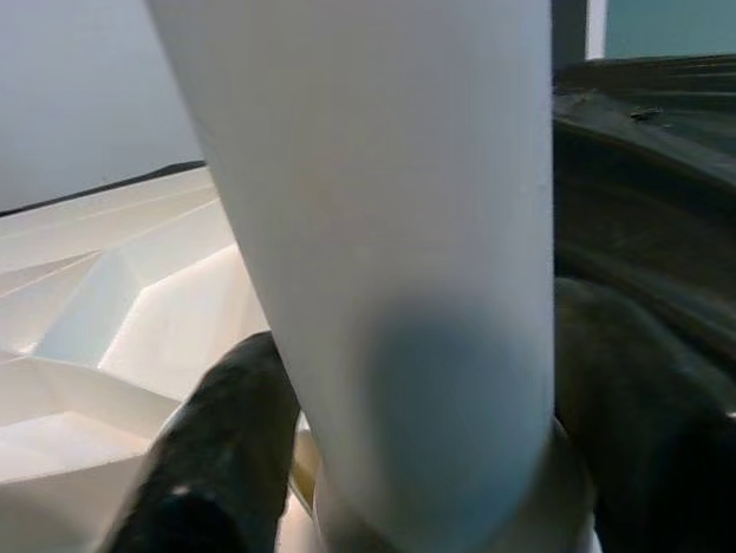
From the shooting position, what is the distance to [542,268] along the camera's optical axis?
5.6cm

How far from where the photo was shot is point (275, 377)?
7.3 cm

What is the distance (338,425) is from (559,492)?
0.033m

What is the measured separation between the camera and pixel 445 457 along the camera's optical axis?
61 millimetres

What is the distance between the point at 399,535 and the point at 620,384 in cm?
3.7

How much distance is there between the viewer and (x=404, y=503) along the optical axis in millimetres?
66

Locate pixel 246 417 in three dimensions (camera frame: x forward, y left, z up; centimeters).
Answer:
(6.7, 1.7, -2.0)

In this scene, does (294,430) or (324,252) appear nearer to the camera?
(324,252)

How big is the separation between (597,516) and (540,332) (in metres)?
0.027

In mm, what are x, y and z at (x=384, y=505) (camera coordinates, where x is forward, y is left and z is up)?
(67, -2, -32)

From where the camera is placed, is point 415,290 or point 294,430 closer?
point 415,290

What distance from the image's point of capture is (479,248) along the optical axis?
5.2 centimetres

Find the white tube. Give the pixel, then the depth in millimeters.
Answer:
(390, 266), 53 millimeters

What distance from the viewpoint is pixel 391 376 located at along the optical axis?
5.6 cm

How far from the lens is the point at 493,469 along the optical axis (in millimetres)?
64

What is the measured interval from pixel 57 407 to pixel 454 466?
0.662 ft

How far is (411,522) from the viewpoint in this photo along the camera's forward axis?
6.8 centimetres
